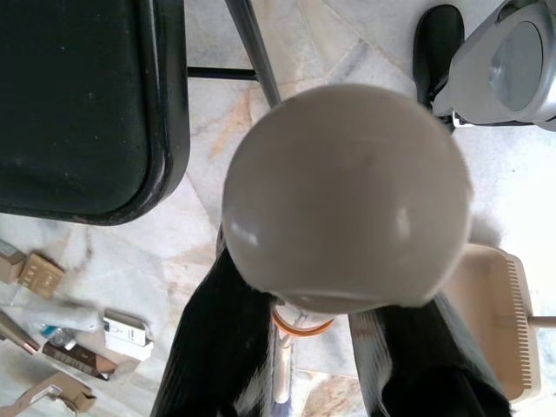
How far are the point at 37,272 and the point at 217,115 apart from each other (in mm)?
625

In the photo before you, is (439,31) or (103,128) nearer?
(103,128)

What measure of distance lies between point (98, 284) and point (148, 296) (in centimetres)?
14.2

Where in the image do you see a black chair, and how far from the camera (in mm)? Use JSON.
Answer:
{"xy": [78, 103], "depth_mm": 232}

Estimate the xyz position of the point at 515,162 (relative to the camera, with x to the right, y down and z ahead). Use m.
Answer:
(0.425, -0.083, 0.641)

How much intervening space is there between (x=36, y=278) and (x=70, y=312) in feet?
0.398

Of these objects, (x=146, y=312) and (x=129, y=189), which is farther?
(x=146, y=312)

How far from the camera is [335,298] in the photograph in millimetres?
68

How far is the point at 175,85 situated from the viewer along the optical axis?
0.733ft

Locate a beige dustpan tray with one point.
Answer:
(491,321)

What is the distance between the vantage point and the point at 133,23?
7.80 inches

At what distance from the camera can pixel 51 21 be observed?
0.210 metres

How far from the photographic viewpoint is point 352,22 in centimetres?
59.6

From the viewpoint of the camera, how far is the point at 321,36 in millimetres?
615

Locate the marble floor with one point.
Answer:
(217,165)

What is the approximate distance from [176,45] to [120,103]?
5.1cm

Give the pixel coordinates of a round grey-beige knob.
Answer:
(347, 190)

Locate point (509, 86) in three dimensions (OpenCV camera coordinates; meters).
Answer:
(0.180, -0.096, 0.278)

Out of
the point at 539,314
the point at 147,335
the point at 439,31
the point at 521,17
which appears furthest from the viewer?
the point at 147,335

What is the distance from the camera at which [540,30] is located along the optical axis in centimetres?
24.0

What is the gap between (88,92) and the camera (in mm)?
226
